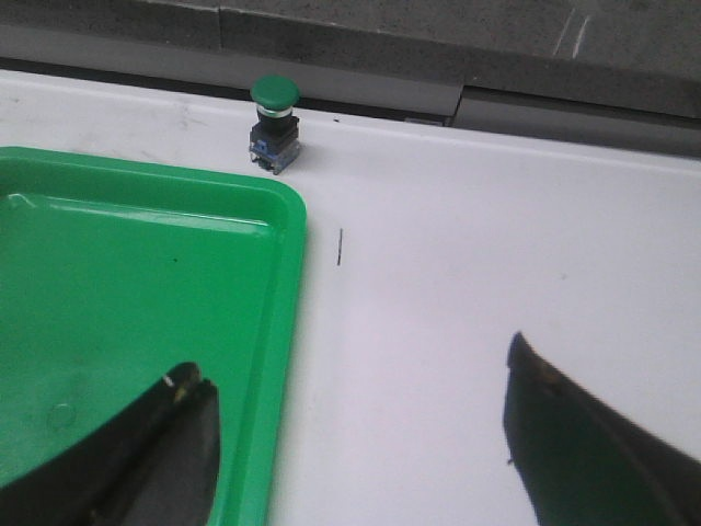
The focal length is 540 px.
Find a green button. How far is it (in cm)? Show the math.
Pixel: (274, 92)
Edges: (251, 93), (298, 93)
Size in the image = 298 - 251 = 47 px
True size ≈ 3.7 cm
Distance from the camera = focal length × true size / size in the image = 540 × 3.7 / 47 = 42.5 cm
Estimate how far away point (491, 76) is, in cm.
48.9
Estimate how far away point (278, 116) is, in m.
0.435
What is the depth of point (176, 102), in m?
0.515
